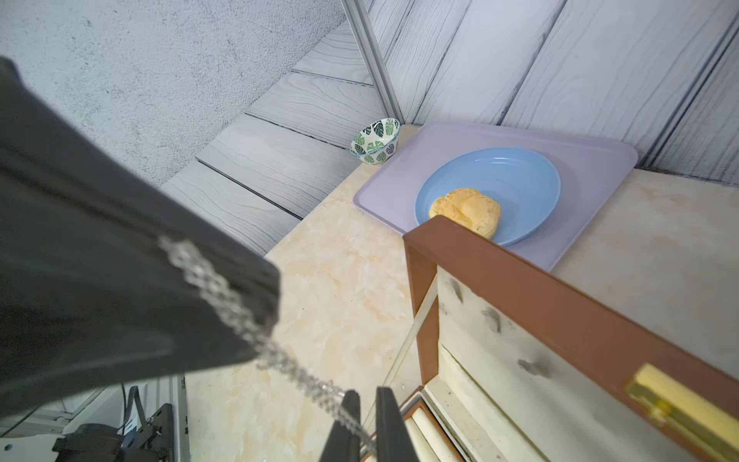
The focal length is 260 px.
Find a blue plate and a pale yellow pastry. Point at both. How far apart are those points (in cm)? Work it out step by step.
Blue plate: pixel (520, 172), depth ≈ 38.7 cm
Pale yellow pastry: pixel (466, 208), depth ≈ 35.8 cm
Gap across the image ≈ 10.8 cm
Depth gap = 38.7 - 35.8 = 2.9 cm
Distance = √(gap across the image² + depth gap²) = √(10.8² + 2.9²) = 11.2 cm
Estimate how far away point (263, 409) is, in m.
0.372
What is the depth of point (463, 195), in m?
0.371
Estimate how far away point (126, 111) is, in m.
0.420
